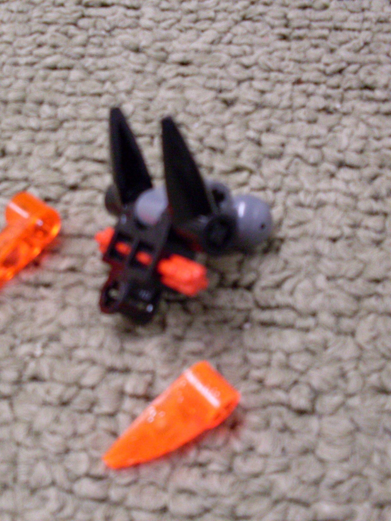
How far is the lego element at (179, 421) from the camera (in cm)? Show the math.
Opposite edges: (111, 468), (214, 368)
Actual size ≈ 2.5 cm
Size in pixels = √((214 − 111)² + (468 − 368)²) = 144 px
Focal length ≈ 760 px
Depth = focal length × actual size ÷ size in pixels = 760 × 2.5 ÷ 144 = 13.2 cm
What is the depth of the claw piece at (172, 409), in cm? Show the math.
Opposite edges: (112, 468), (215, 368)
Actual size ≈ 2.4 cm
Size in pixels = √((215 − 112)² + (468 − 368)²) = 144 px
Depth = focal length × actual size ÷ size in pixels = 760 × 2.4 ÷ 144 = 12.7 cm
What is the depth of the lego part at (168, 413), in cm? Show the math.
Opposite edges: (109, 467), (214, 368)
Actual size ≈ 2.5 cm
Size in pixels = √((214 − 109)² + (467 − 368)²) = 144 px
Depth = focal length × actual size ÷ size in pixels = 760 × 2.5 ÷ 144 = 13.2 cm
